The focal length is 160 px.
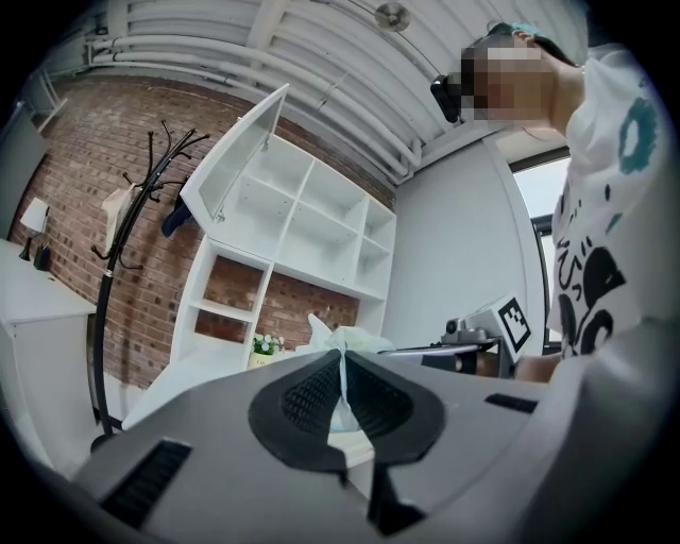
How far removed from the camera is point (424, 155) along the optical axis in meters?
1.316

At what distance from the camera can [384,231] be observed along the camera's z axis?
1190mm

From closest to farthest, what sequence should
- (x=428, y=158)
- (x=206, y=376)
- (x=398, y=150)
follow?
(x=206, y=376) < (x=398, y=150) < (x=428, y=158)

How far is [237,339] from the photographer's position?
2.506 feet

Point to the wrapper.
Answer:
(347, 341)

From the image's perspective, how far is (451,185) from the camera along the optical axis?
1133mm

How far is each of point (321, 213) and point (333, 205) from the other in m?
0.384

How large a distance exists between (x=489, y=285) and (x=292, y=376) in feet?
3.739

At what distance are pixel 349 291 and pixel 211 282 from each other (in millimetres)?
782

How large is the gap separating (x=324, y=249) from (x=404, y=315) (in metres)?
0.800

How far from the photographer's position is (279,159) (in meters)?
0.822

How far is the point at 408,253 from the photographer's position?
4.430 feet

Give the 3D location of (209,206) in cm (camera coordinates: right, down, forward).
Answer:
(-41.7, -21.0, 41.1)

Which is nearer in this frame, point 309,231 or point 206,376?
point 206,376

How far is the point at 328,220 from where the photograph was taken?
0.846 meters

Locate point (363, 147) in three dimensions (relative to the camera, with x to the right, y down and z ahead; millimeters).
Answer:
(220, -1149, 1249)

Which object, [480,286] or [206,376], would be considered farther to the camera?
[480,286]

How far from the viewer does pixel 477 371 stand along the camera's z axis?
11.8 centimetres
